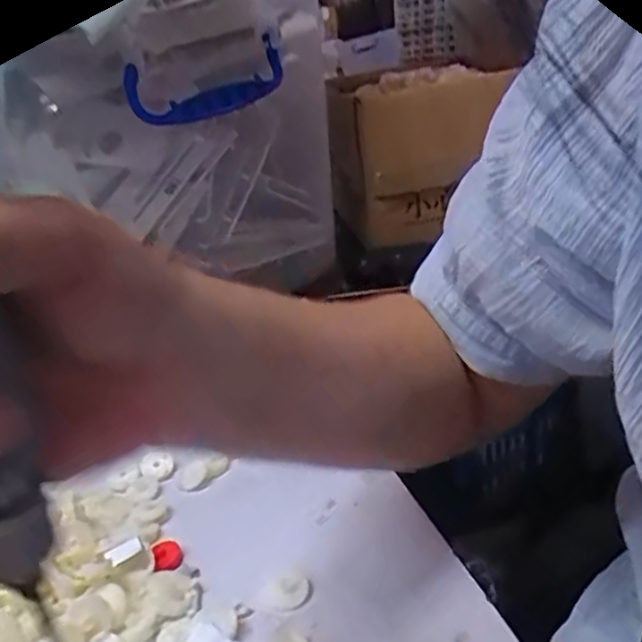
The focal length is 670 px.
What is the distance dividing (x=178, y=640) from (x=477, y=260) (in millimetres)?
234

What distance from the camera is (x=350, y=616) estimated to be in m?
0.342

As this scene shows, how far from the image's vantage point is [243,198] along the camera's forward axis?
66.6 centimetres

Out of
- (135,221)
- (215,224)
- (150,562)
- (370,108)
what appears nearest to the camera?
(150,562)

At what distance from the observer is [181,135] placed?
1.995 feet

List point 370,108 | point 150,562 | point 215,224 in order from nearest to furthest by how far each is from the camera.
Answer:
point 150,562
point 215,224
point 370,108

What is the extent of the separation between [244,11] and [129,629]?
1.755 feet

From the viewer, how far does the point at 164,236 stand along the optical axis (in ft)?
2.062

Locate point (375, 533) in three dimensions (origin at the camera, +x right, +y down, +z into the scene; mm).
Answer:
(32, 124, 394)

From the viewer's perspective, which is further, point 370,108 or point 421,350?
point 370,108

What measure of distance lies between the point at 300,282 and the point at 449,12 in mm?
1430

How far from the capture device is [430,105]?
0.814 metres

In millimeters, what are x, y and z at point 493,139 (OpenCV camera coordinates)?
(80, -85, 313)

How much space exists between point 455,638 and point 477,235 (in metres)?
0.191

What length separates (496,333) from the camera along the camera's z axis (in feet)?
1.097

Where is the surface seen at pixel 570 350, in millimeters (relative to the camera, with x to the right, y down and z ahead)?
(113, 13, 304)

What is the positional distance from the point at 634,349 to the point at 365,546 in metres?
0.195

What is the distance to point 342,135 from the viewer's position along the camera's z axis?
720mm

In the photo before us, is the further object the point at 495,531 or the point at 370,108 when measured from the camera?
the point at 495,531

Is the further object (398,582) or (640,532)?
(640,532)

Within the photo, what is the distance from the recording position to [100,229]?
165 millimetres

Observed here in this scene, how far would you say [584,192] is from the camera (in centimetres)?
26.8

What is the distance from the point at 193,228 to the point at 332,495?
0.329m
